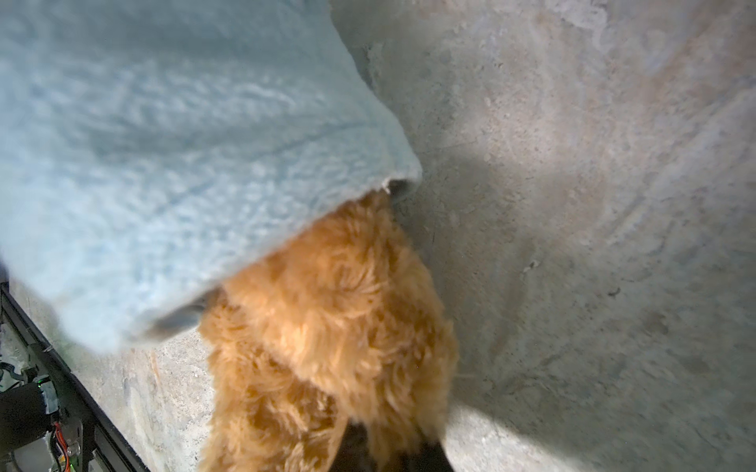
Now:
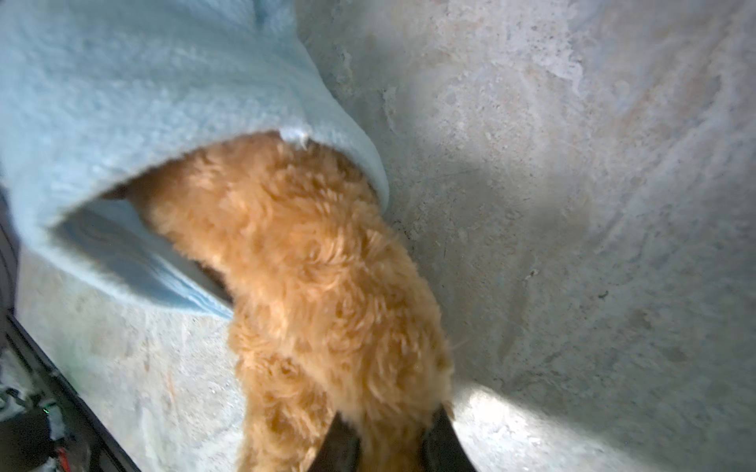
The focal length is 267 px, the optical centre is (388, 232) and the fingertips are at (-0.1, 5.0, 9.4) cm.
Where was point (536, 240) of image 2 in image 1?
[538, 227]
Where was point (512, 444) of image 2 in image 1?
[500, 450]
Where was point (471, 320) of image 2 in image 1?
[461, 315]
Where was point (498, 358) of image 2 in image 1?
[489, 357]
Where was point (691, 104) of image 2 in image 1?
[744, 59]
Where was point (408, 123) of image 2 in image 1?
[395, 87]
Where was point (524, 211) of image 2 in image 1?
[526, 193]
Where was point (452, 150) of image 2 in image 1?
[445, 119]
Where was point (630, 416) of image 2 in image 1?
[635, 430]
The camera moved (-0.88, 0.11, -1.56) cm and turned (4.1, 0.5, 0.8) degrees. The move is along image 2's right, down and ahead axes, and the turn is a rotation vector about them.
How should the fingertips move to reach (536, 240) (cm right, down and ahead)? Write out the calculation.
Same point in image 1: (538, 227)
Lens distortion: small
Without the rotation = (538, 227) rotated by (-4.1, -0.5, -0.8) degrees = (535, 244)
Parallax in y = 244 - 240 = 4 px, too small to triangulate
Estimated depth ≈ 11.1 cm
Right of the camera = (x - centre x) * depth / focal length = (536 - 388) * 11.1 / 267 = 6.2 cm
Down from the camera = (y - centre y) * depth / focal length = (240 - 232) * 11.1 / 267 = 0.3 cm
Offset = (right, down, depth) - fingertips = (6.2, 0.3, 11.1) - (-0.1, 5.0, 9.4) = (6.3, -4.7, 1.7) cm
If I closed now, would that point be between the fingertips? no
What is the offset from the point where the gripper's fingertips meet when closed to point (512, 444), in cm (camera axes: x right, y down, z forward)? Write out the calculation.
Same point in image 1: (500, 450)
Lens distortion: small
Without the rotation = (500, 450) rotated by (-4.1, -0.5, -0.8) degrees = (508, 481)
Parallax in y = 481 - 444 = 37 px
Pixels from centre = 481 - 232 = 249 px
Depth = (focal length * move down - pixels from centre * move ahead) / parallax = (267 * 0.11 - 249 * (-1.56)) / 37 = (29.37 - (-388.44)) / 37 = 417.81 / 37 = 11.3 cm
Right of the camera ≈ 5.2 cm
Down from the camera ≈ 8.5 cm
Offset = (right, down, depth) - fingertips = (5.2, 8.5, 11.3) - (-0.1, 5.0, 9.4) = (5.3, 3.5, 1.9) cm
If I closed now, would that point be between the fingertips? no
